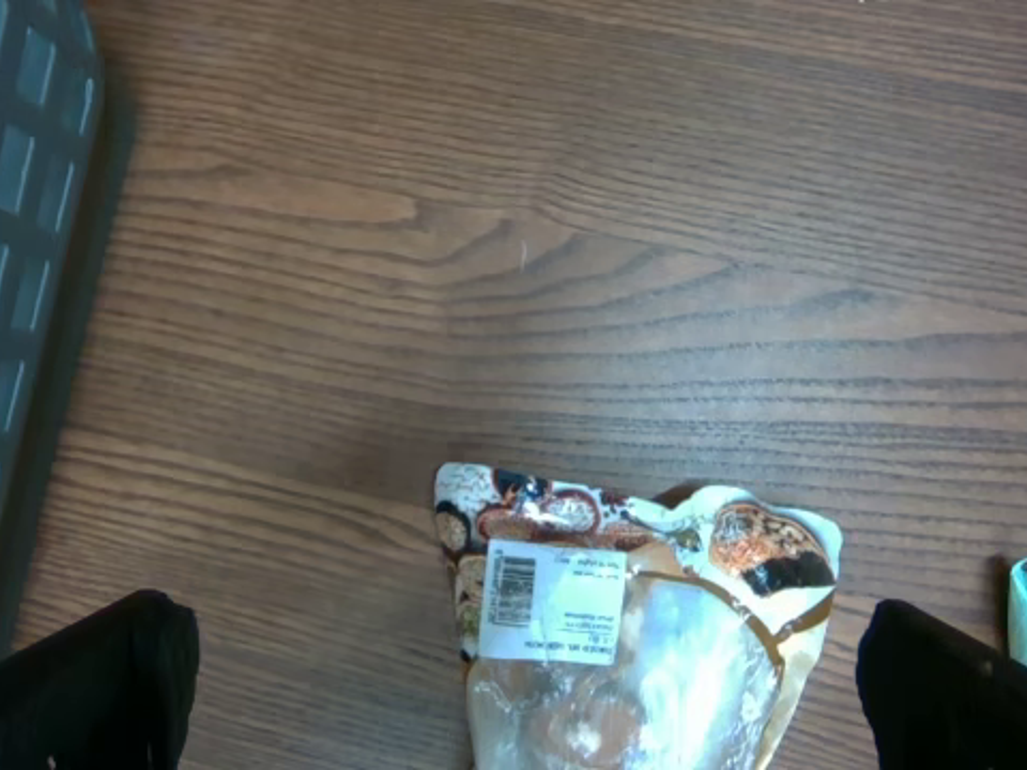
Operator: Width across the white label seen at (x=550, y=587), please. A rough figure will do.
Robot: I'd estimate 0.05 m.
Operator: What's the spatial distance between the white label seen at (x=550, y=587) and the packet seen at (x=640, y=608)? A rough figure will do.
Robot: I'd say 0.03 m.
